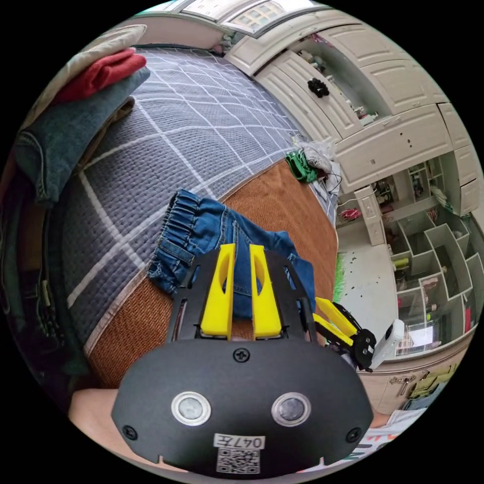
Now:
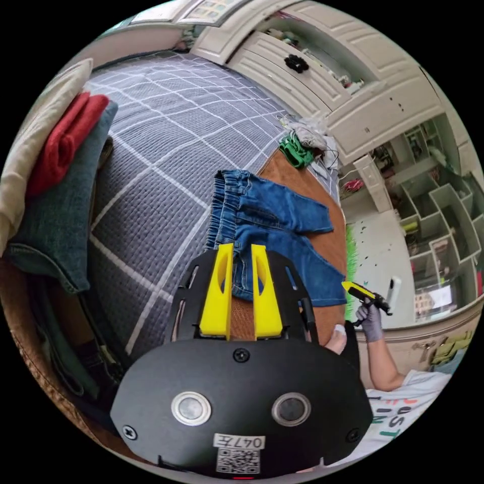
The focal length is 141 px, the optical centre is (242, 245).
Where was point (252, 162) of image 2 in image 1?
[257, 161]
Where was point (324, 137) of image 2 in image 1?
[331, 162]
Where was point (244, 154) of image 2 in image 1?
[251, 152]
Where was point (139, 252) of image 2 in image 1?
[120, 200]
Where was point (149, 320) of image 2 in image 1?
[102, 274]
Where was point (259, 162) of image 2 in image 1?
[263, 163]
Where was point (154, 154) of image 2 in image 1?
[166, 125]
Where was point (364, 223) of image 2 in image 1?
[355, 254]
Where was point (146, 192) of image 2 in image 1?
[148, 152]
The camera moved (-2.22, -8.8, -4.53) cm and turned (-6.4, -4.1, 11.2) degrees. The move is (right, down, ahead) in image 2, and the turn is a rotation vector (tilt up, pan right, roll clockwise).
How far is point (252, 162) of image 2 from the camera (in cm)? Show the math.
In image 1: (257, 161)
Lens distortion: too large to triangulate
Depth by eye ≈ 62.0 cm
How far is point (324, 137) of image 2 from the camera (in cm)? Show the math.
In image 1: (331, 162)
Lens distortion: too large to triangulate
Depth by eye ≈ 118.1 cm
